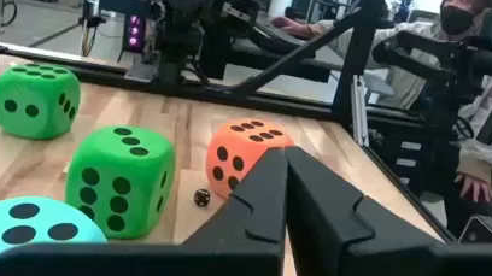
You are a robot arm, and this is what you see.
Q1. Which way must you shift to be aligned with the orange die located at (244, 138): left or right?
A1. left

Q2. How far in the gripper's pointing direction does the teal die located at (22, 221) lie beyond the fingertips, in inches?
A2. 4 in

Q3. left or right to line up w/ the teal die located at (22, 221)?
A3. left

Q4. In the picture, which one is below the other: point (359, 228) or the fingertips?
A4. point (359, 228)

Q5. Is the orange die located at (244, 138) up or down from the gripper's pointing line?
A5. down

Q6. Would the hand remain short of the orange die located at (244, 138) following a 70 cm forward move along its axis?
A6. no

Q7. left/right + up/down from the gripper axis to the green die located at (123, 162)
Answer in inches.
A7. left: 5 in; down: 5 in

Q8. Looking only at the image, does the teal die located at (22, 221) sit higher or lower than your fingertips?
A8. lower

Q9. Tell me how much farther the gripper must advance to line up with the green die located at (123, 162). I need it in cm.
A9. 20 cm

